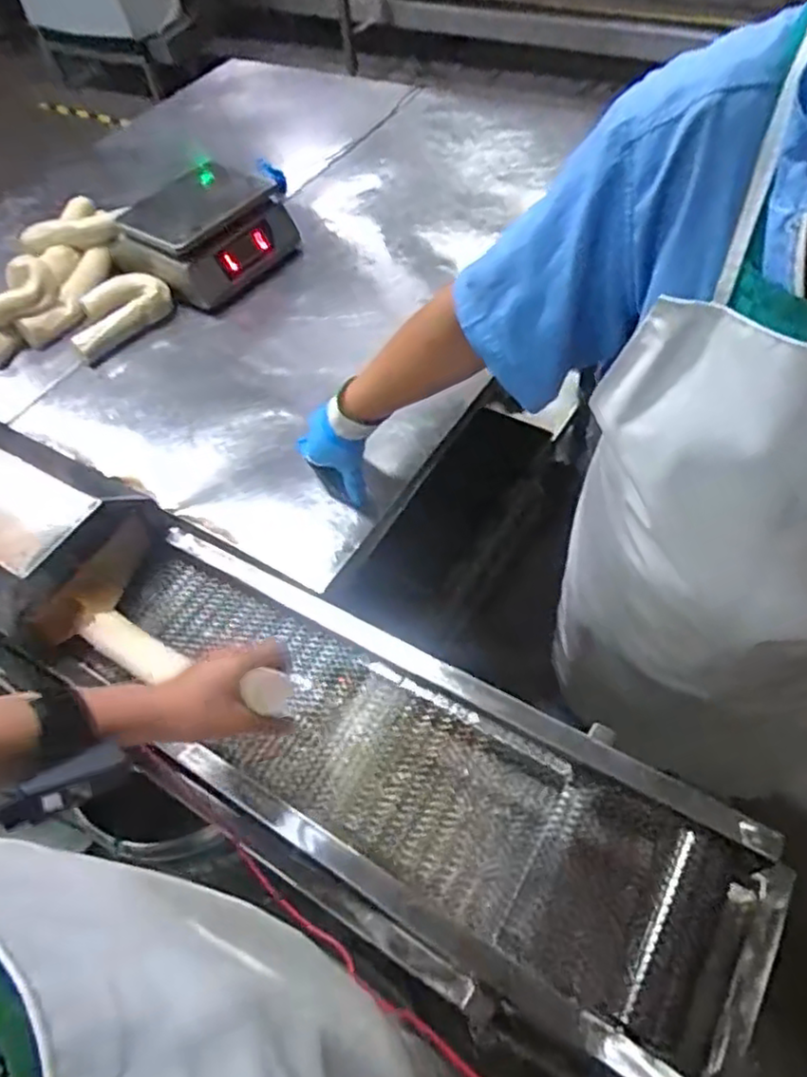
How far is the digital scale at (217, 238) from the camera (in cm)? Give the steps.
Edge pixels: (122, 270), (282, 175)
True size ≈ 31.2 cm
Size in the image = √((282 - 122)² + (270 - 175)²) = 186 px
Focal length ≈ 690 px
Depth = focal length · true size / size in the image = 690 · 31.2 / 186 = 115.7 cm
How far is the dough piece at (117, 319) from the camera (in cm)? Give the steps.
Edge pixels: (71, 342), (165, 282)
True size ≈ 17.6 cm
Size in the image = √((165 - 71)² + (342 - 282)²) = 112 px
Depth = focal length · true size / size in the image = 690 · 17.6 / 112 = 108.4 cm
